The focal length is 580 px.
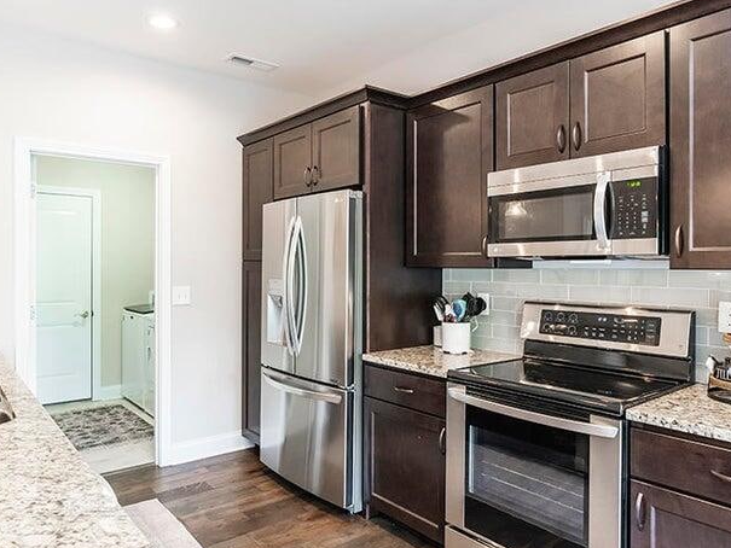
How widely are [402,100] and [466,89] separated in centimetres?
43

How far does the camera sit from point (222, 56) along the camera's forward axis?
357 centimetres

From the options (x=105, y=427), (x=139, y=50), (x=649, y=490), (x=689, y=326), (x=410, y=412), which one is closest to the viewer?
(x=649, y=490)

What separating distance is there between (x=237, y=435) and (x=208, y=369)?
54 centimetres

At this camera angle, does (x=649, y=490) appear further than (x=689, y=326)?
No

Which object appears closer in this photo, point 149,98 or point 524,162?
point 524,162

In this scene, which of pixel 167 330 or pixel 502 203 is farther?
pixel 167 330

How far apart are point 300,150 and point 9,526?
2.76 metres

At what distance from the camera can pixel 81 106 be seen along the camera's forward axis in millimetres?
3378

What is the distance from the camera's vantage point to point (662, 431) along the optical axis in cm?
184

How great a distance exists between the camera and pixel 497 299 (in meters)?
3.10

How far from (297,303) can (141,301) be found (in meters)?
3.05

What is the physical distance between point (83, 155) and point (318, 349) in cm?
183

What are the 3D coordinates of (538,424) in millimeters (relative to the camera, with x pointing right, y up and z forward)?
(631, -548, 2154)

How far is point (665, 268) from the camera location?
2437mm

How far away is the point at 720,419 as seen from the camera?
1787 millimetres

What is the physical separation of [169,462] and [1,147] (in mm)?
2176

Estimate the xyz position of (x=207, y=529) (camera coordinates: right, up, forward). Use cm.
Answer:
(-81, -130, 298)

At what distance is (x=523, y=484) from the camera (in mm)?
2245

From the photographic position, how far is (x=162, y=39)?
330 cm

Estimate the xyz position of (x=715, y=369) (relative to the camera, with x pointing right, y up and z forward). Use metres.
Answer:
(1.28, -0.35, 2.16)

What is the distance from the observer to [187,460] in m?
3.88

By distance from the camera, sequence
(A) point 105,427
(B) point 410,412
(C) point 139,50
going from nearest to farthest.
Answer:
(B) point 410,412, (C) point 139,50, (A) point 105,427
